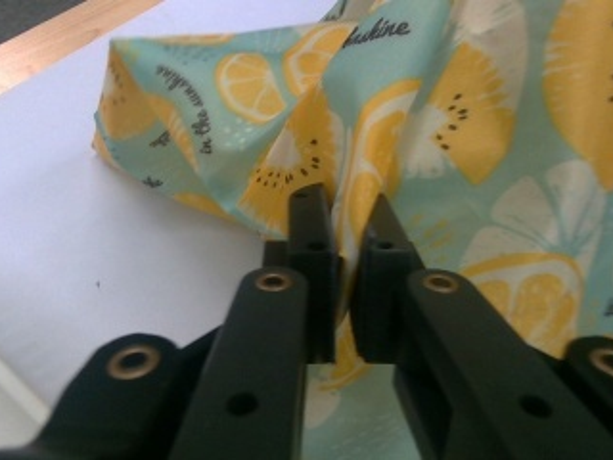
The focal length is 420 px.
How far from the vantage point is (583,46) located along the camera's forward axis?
11.0cm

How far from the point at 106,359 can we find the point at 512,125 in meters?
0.106

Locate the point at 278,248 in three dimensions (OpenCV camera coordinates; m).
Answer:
(-0.006, 0.004, 0.096)

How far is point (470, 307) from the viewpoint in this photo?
2.68 inches

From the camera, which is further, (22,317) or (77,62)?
(77,62)

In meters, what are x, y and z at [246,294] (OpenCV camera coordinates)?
(-0.011, 0.011, 0.074)

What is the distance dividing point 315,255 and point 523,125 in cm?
6.8

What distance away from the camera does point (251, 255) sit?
0.691 feet

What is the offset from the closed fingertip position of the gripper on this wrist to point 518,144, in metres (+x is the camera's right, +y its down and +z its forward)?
(0.045, -0.024, -0.005)

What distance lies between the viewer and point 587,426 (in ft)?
0.152

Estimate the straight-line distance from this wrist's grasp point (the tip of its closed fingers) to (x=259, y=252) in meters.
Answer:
0.106

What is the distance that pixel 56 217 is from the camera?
0.678ft

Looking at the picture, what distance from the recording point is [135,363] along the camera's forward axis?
61 millimetres

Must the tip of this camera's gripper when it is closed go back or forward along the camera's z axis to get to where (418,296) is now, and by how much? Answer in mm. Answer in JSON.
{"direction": "back", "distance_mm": 40}

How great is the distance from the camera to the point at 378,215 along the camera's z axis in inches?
3.82

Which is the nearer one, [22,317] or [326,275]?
[326,275]

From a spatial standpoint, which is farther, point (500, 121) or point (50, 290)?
point (50, 290)

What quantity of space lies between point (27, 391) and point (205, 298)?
0.079 m

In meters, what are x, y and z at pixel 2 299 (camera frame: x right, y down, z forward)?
(-0.136, 0.031, 0.184)

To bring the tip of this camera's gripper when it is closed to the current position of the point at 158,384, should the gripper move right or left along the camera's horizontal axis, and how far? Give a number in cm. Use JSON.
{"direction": "left", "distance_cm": 3.0}

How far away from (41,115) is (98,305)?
0.124 m

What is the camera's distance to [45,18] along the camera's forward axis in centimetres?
119.5

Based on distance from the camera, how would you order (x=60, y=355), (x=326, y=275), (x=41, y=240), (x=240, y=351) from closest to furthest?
1. (x=240, y=351)
2. (x=326, y=275)
3. (x=60, y=355)
4. (x=41, y=240)

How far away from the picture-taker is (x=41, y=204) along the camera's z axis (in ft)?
0.686

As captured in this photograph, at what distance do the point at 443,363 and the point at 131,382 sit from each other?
0.044 meters

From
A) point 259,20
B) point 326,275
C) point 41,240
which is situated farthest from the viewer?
point 259,20
